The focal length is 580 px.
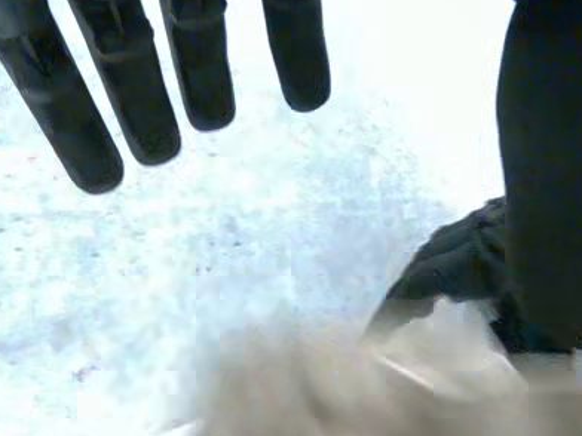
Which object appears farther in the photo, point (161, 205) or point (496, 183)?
point (496, 183)

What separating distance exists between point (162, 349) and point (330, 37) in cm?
75.7

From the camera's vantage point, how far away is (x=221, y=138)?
0.94 meters

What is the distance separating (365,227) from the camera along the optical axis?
123.8 centimetres

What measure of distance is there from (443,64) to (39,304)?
4.470ft

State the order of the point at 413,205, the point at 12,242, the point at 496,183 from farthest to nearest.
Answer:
the point at 496,183
the point at 413,205
the point at 12,242

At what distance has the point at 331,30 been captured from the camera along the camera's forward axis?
1.24 meters

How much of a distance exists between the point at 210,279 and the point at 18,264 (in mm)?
292

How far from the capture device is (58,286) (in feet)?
2.24

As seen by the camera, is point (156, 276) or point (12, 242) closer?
point (12, 242)

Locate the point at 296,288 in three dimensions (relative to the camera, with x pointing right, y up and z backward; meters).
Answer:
(0.009, -0.126, -1.029)

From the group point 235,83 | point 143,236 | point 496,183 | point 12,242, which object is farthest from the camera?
point 496,183

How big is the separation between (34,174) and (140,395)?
30.6 centimetres

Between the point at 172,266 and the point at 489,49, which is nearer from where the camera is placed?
the point at 172,266

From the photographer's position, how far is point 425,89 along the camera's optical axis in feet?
5.13

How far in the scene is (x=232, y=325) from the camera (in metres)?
0.89

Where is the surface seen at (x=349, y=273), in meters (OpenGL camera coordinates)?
(0.117, -0.113, -1.167)

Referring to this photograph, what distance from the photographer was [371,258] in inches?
48.87

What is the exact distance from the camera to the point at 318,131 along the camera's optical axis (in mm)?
1156

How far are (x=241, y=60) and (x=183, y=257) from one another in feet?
1.23

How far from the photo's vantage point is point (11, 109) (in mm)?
677

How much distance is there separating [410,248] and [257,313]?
558 millimetres

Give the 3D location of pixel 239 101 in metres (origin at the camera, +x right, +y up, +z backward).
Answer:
(-0.086, 0.194, -0.989)
